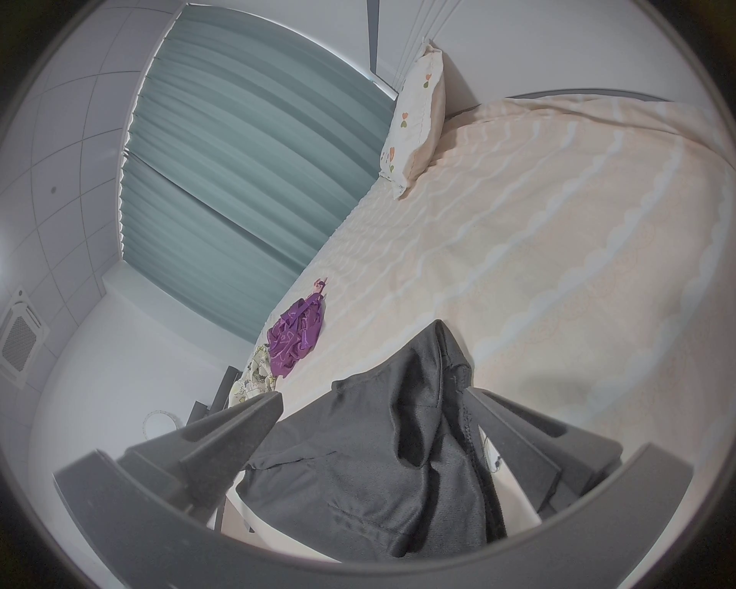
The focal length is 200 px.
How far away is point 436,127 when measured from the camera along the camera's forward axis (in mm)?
418

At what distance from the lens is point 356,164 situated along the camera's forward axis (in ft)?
4.430

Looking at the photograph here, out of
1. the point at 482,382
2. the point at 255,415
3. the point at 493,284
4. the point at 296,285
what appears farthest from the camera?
the point at 296,285

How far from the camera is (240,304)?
2.176m

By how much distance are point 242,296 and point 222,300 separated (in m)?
0.317

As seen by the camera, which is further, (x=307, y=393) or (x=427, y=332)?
(x=307, y=393)

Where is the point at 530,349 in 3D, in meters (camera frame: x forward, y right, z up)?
(0.113, 0.116, -0.039)

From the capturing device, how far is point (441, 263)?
9.61 inches

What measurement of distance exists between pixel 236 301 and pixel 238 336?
0.757 m

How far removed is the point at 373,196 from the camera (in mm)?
858

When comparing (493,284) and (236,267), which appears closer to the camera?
(493,284)

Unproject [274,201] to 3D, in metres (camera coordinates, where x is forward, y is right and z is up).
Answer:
(1.488, -0.780, 0.789)

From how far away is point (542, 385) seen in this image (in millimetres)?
95

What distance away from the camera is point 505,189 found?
0.698 ft

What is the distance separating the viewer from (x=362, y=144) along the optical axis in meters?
1.262

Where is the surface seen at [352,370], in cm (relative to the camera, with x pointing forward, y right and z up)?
(28.2, -2.2, -11.1)

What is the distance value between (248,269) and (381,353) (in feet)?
6.840

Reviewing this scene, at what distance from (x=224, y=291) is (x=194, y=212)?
967 mm

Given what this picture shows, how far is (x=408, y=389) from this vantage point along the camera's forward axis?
0.573ft

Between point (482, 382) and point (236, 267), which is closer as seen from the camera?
point (482, 382)

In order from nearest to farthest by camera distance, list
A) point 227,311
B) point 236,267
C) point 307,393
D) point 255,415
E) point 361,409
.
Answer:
point 255,415 < point 361,409 < point 307,393 < point 236,267 < point 227,311

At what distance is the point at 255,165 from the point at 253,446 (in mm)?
1826

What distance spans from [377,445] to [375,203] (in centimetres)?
77.0
